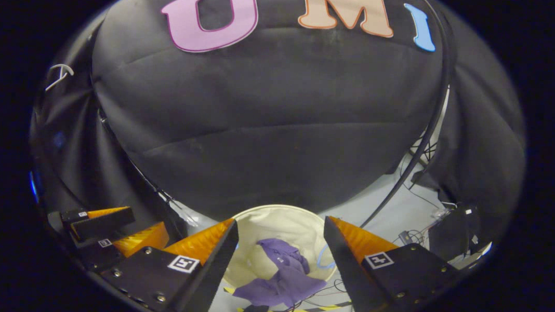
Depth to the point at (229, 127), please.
50.4 cm

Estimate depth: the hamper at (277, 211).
47.3 cm

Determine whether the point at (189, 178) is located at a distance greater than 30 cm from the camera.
yes

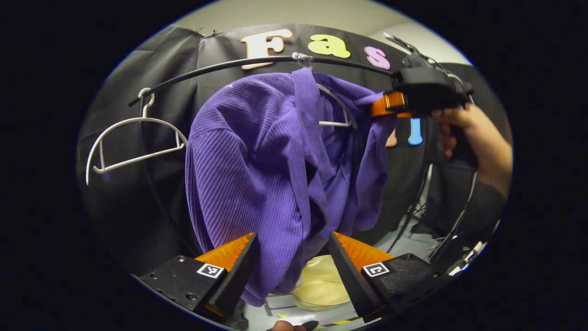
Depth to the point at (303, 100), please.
17.2 cm

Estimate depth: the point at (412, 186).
75.0 cm

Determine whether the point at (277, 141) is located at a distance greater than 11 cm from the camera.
yes

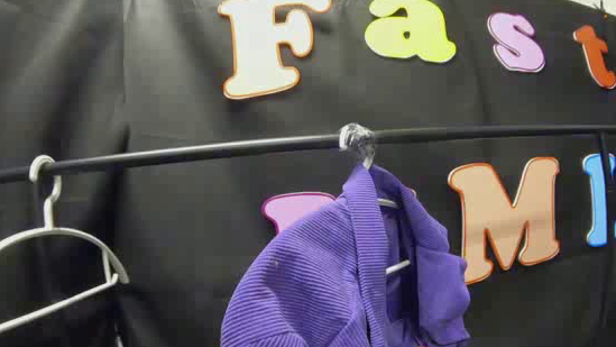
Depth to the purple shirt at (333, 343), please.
24.5 cm

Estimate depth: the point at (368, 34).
76.9 cm

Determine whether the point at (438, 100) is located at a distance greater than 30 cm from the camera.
yes

